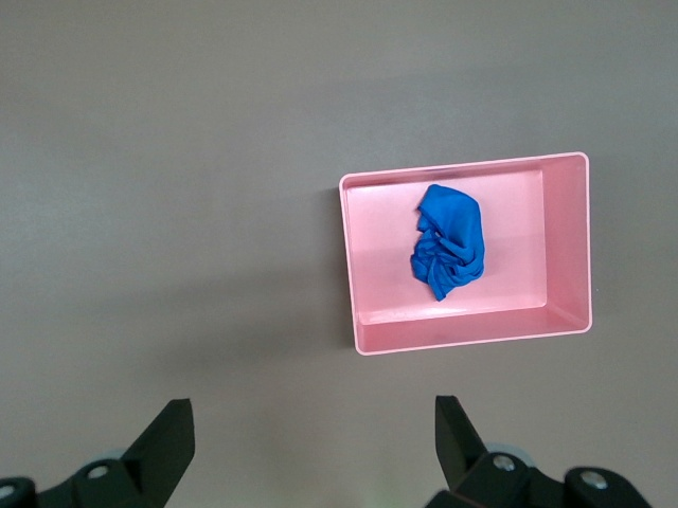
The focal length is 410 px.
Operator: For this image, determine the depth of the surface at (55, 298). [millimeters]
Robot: approximately 640 millimeters
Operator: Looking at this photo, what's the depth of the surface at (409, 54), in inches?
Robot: approximately 23.3 inches
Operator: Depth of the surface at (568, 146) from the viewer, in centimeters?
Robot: approximately 61.1 centimeters
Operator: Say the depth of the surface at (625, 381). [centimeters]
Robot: approximately 66.3 centimeters
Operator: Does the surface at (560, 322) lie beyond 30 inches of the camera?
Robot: no
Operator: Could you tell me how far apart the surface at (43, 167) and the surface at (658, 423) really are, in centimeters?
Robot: approximately 105.9 centimeters
